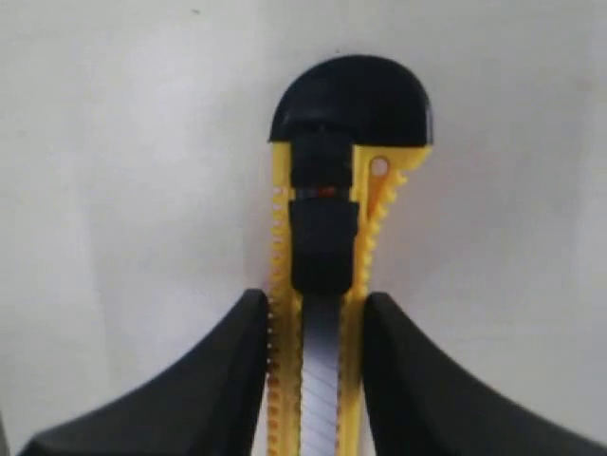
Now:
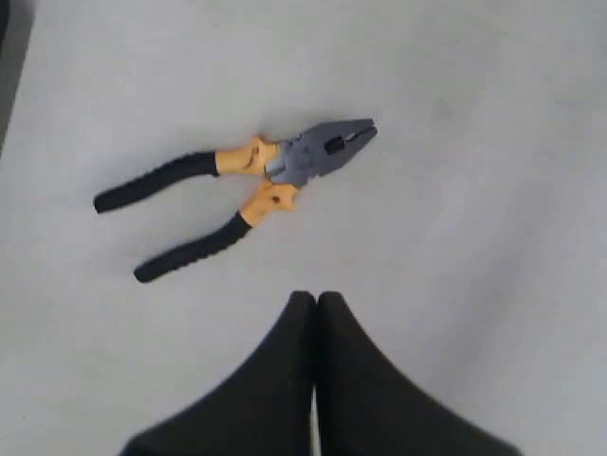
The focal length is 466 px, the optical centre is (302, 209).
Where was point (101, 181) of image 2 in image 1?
out of view
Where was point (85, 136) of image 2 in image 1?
out of view
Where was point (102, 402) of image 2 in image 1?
out of view
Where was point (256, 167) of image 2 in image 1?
out of view
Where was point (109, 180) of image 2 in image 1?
out of view
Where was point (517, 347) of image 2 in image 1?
out of view
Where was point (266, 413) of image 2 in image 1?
on the gripper
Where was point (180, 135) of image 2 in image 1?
out of view
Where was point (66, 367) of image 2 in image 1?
out of view
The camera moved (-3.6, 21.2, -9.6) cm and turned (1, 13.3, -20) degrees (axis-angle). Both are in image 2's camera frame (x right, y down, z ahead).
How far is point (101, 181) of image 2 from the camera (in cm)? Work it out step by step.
Match in image 1: out of view, so can't triangulate
Estimated depth ≈ 24.6 cm
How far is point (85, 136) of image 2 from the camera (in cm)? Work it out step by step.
Match in image 1: out of view, so can't triangulate
Estimated depth ≈ 24.0 cm
